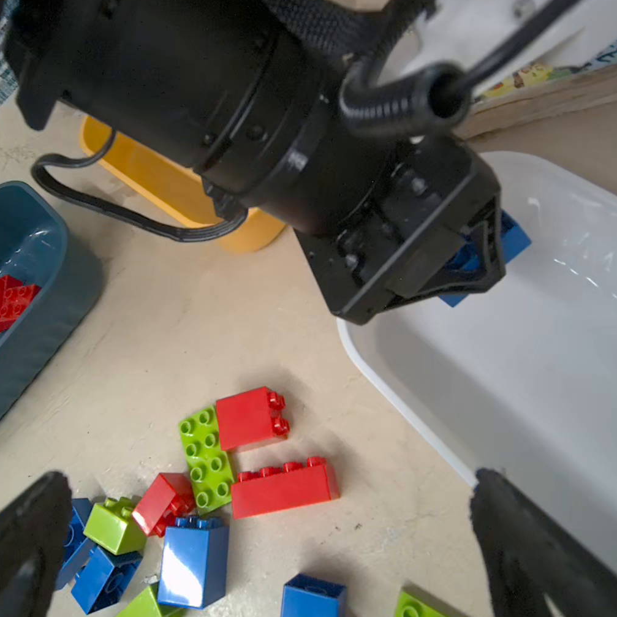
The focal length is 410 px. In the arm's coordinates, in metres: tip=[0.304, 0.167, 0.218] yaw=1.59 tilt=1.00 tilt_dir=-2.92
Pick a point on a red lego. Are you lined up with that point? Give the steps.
Red lego: pixel (276, 489)
Going straight down, the gripper lands at: (370, 509)
Gap right in the picture ≈ -0.056 m
Gap up in the picture ≈ 0.011 m
Picture right, in the arm's axes = (cos(yaw), sin(yaw)) = (cos(1.59), sin(1.59)) = (-0.019, 1.000)
Picture up, in the arm's axes = (-sin(yaw), cos(yaw)) = (-1.000, -0.019)
Move = gap right · picture right + gap up · picture up = -0.056 · (-0.019, 1.000) + 0.011 · (-1.000, -0.019) = (-0.010, -0.056) m
Target = tip + move = (0.304, 0.167) + (-0.010, -0.056) = (0.294, 0.111) m
Distance to move = √((-0.010)² + (-0.056)²) = 0.057 m
Lined up (within 0.02 m)? 0.057 ≥ 0.02, so no
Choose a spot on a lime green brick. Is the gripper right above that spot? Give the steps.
Lime green brick: pixel (211, 471)
Going straight down, the gripper lands at: (370, 509)
Gap right in the picture ≈ -0.112 m
Gap up in the picture ≈ 0.022 m
Picture right, in the arm's axes = (cos(yaw), sin(yaw)) = (cos(1.59), sin(1.59)) = (-0.019, 1.000)
Picture up, in the arm's axes = (-sin(yaw), cos(yaw)) = (-1.000, -0.019)
Move = gap right · picture right + gap up · picture up = -0.112 · (-0.019, 1.000) + 0.022 · (-1.000, -0.019) = (-0.020, -0.112) m
Target = tip + move = (0.304, 0.167) + (-0.020, -0.112) = (0.284, 0.055) m
Distance to move = √((-0.020)² + (-0.112)²) = 0.114 m
Lined up (within 0.02 m)? 0.114 ≥ 0.02, so no
